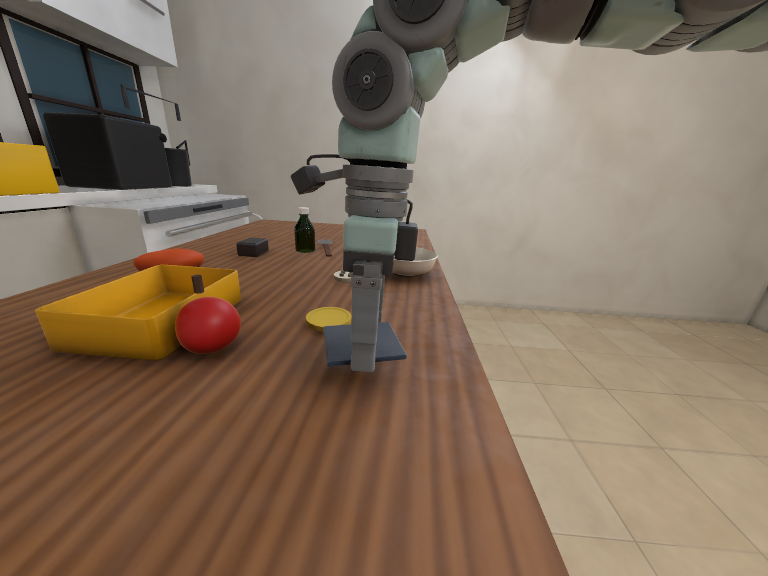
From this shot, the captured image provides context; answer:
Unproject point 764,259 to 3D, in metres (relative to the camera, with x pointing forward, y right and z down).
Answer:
(2.327, 2.990, -0.224)

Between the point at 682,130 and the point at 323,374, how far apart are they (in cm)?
298.8

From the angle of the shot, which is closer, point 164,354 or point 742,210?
point 164,354

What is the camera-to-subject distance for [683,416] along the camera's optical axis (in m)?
1.453

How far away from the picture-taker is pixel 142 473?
236 millimetres

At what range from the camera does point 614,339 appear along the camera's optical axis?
215.4cm

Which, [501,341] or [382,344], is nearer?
[382,344]

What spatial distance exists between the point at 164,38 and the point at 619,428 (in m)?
3.290

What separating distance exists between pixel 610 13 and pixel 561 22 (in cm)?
2.9

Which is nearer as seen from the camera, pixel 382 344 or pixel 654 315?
pixel 382 344

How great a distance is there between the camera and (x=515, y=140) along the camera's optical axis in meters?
2.141

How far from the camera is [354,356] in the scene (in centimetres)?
30.3

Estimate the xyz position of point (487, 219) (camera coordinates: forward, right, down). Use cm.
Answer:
(234.7, 82.1, -54.3)

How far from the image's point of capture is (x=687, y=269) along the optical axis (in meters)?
2.390

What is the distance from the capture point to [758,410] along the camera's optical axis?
152.1 cm

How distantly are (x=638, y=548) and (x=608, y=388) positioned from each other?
2.893 feet

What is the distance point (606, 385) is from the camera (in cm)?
165.0

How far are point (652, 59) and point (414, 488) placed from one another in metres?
2.926

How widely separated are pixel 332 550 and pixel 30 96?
226.8 cm

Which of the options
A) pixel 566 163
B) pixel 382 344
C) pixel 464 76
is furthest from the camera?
pixel 566 163

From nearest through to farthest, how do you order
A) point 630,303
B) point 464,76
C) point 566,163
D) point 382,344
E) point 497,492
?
point 497,492 → point 382,344 → point 464,76 → point 566,163 → point 630,303

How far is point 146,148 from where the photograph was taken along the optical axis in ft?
5.033

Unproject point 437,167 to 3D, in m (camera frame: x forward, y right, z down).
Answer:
(2.236, 0.404, -0.910)
